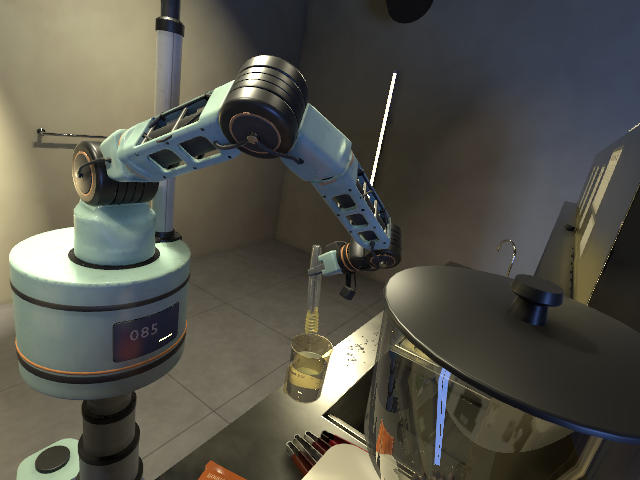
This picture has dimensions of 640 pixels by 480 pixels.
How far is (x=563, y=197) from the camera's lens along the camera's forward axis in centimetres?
288.5

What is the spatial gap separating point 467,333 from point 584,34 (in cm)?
338.9

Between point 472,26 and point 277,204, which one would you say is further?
point 277,204

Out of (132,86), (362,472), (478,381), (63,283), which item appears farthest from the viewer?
(132,86)

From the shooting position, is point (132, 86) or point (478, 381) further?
point (132, 86)

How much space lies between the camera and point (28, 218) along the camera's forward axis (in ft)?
7.92

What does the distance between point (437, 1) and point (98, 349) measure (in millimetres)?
3603

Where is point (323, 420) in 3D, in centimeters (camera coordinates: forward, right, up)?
(91.8, 0.9, -44.4)

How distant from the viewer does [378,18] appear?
3.47 metres

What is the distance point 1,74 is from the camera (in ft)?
6.86

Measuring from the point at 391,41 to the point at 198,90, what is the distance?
5.900ft

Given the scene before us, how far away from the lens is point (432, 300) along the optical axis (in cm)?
25.3

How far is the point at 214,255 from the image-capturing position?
12.542 feet

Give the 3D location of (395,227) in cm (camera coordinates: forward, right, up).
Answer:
(75.6, 15.3, 2.5)

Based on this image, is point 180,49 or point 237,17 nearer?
point 180,49

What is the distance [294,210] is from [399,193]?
132.4cm

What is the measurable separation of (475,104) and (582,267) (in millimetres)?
2993

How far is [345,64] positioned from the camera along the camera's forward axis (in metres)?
3.73

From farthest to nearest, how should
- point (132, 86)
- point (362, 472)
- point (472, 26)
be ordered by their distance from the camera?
point (472, 26) > point (132, 86) > point (362, 472)

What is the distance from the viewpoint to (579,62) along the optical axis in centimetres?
269.8

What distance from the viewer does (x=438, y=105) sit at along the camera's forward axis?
329.4cm

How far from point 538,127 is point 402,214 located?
1321mm

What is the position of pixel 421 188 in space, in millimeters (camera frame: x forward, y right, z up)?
(3500, 952, 483)
